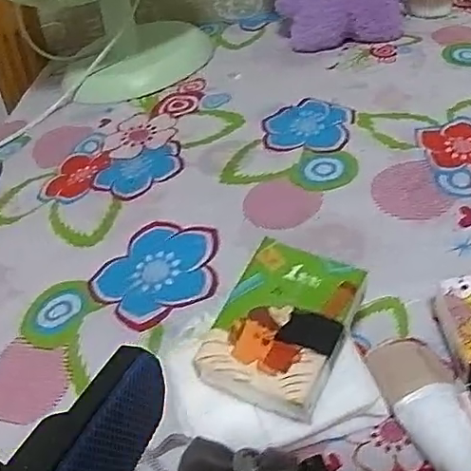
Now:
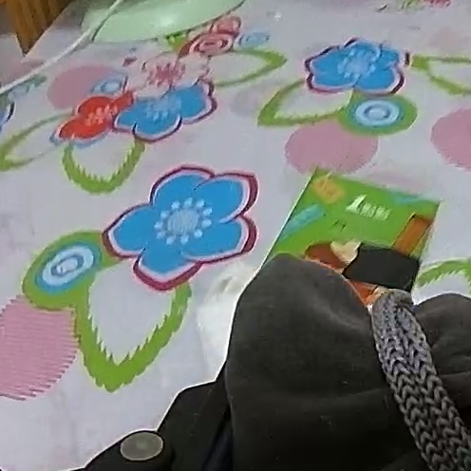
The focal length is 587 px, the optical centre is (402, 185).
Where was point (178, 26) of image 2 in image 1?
[149, 87]
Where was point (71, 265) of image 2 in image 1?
[61, 310]
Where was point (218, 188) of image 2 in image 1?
[186, 241]
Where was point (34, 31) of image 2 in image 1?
[16, 88]
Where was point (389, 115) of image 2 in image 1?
[334, 171]
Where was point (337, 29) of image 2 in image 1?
[291, 89]
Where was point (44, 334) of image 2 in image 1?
[41, 370]
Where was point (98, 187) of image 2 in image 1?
[81, 241]
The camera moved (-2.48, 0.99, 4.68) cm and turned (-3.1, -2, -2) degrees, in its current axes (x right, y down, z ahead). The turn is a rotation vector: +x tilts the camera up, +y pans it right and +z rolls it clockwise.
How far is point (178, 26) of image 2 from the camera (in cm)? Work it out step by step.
Same point in image 1: (149, 87)
Lens distortion: too large to triangulate
Estimated depth ≈ 48.1 cm
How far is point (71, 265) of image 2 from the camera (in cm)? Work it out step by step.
Same point in image 1: (61, 310)
Lens distortion: too large to triangulate
Estimated depth ≈ 26.4 cm
